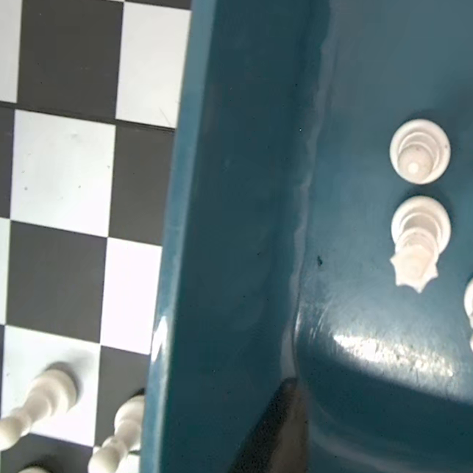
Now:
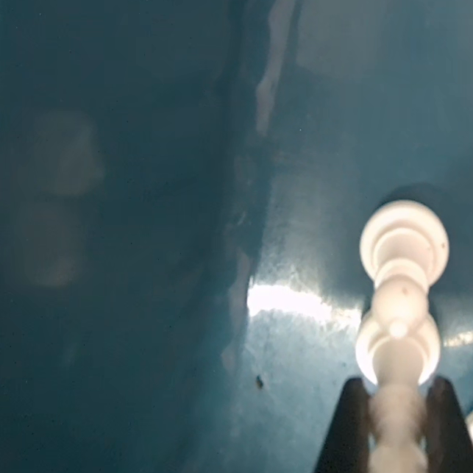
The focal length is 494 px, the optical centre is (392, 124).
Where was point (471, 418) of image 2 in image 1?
[472, 278]
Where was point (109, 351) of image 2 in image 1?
[241, 179]
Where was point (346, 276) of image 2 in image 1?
[380, 177]
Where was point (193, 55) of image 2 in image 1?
[289, 11]
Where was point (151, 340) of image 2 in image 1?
[259, 192]
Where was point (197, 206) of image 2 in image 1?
[285, 114]
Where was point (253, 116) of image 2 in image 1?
[319, 63]
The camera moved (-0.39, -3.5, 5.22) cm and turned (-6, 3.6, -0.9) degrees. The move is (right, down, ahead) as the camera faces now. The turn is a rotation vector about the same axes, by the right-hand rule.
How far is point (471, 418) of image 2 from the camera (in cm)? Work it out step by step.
Same point in image 1: (472, 278)
Lens distortion: small, but non-square pixels can throw off triangulation
Estimated depth ≈ 12.1 cm
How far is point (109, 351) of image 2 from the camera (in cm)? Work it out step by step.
Same point in image 1: (241, 179)
Lens distortion: small, but non-square pixels can throw off triangulation
Estimated depth ≈ 7.9 cm
